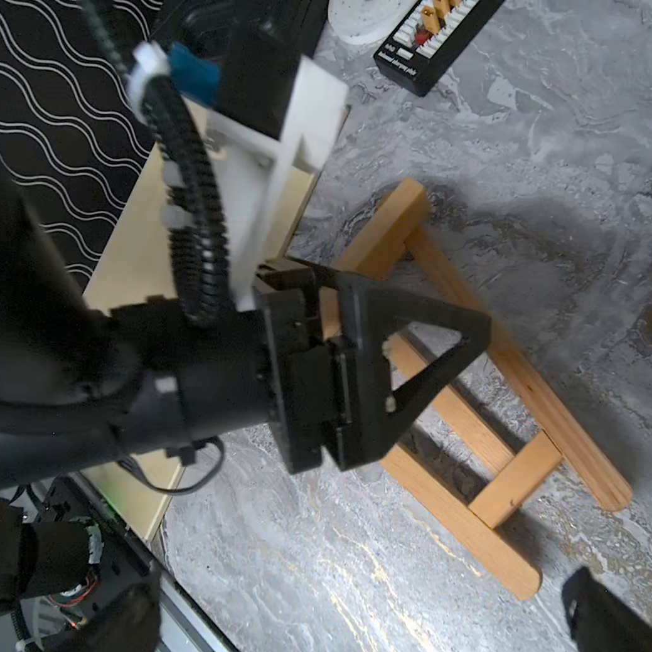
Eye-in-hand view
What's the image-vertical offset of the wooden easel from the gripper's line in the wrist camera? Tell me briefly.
Just 3.4 cm up.

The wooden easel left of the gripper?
no

